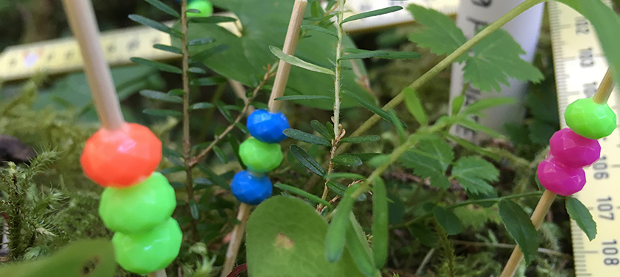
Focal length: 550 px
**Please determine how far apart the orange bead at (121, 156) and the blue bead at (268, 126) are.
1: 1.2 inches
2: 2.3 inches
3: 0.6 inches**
1: 1.2 inches

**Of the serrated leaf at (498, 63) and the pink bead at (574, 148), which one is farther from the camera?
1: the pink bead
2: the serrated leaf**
2: the serrated leaf

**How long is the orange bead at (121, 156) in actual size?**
0.4 inches

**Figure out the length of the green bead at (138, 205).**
0.4 inches

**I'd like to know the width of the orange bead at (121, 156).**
0.3 inches

